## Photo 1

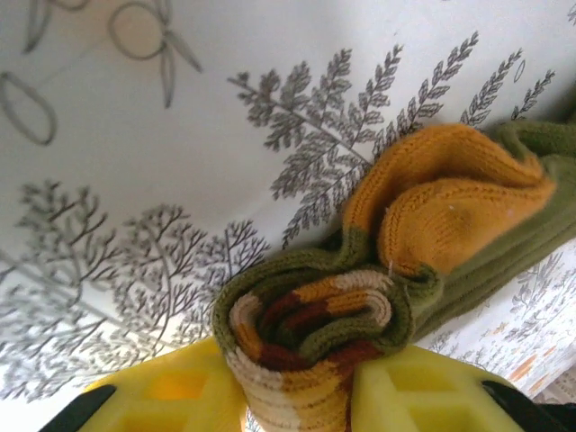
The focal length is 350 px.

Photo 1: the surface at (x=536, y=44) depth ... 8.5cm
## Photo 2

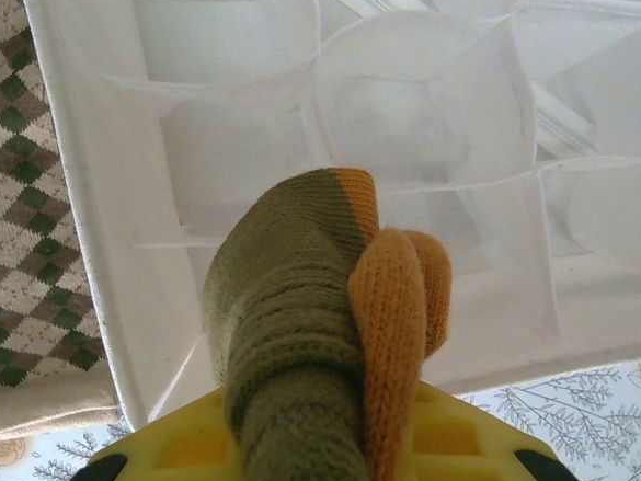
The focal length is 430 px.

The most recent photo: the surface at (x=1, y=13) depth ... 21.4cm
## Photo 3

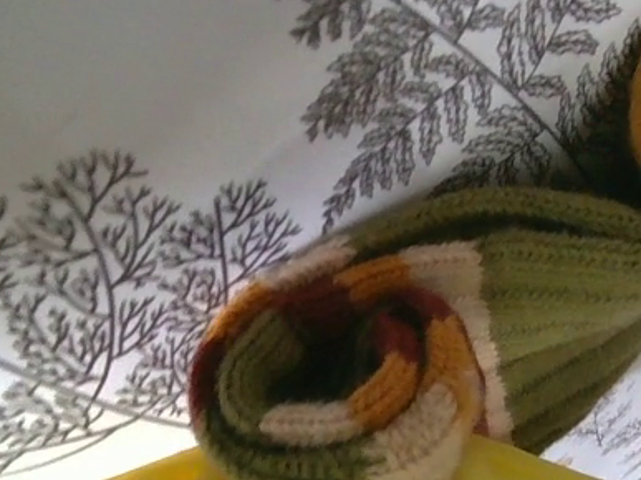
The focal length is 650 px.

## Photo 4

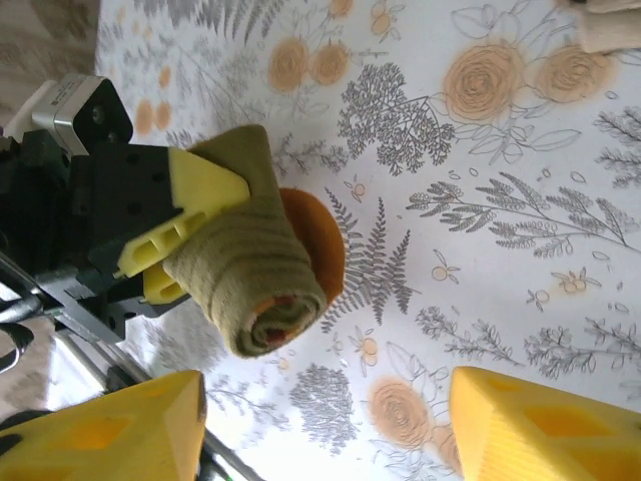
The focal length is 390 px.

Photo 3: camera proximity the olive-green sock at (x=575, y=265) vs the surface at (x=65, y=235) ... The surface at (x=65, y=235)
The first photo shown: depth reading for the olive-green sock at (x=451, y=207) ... 8.3cm
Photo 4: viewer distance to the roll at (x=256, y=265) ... 15.0cm
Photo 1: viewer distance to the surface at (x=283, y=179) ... 7.1cm
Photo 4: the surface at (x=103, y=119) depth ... 21.3cm
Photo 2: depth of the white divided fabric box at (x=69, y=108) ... 13.3cm
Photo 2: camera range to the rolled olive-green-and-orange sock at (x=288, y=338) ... 6.6cm
